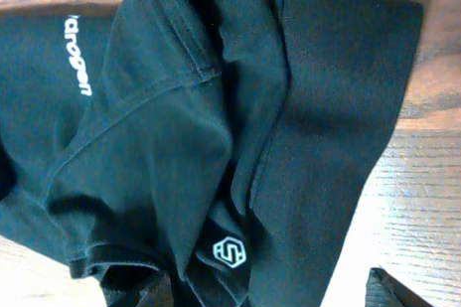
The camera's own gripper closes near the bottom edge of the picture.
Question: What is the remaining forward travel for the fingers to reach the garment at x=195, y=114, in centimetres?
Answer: 10.2

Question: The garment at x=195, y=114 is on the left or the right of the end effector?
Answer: left

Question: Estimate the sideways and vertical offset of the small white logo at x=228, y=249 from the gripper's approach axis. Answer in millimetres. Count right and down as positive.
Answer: -21, 39

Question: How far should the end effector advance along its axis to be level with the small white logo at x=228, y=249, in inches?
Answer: 2.9

